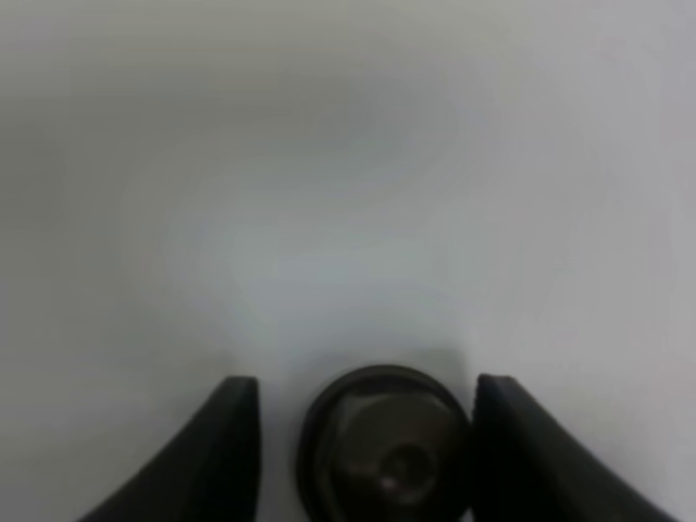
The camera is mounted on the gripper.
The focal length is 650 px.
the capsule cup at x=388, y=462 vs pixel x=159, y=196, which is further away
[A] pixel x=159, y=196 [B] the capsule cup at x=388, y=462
[A] pixel x=159, y=196
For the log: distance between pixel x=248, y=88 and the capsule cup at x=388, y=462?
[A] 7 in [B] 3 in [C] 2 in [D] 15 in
[B] 3 in
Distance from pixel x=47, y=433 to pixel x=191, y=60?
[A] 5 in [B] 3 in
[B] 3 in
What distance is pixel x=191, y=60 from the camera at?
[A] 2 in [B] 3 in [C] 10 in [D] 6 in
[D] 6 in
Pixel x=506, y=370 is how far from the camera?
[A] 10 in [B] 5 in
[B] 5 in
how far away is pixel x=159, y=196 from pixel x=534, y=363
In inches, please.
3 in
